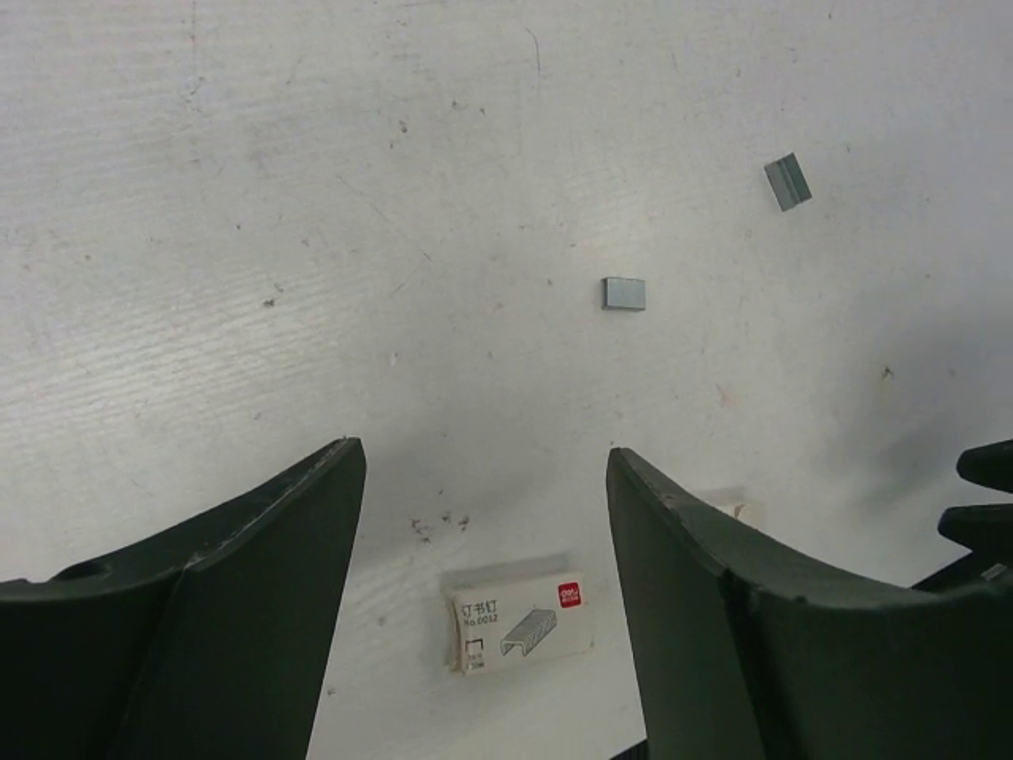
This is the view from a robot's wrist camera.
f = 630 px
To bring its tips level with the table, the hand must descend 0.09 meters.
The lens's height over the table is 0.23 meters.
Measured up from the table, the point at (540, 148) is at 0.00 meters.
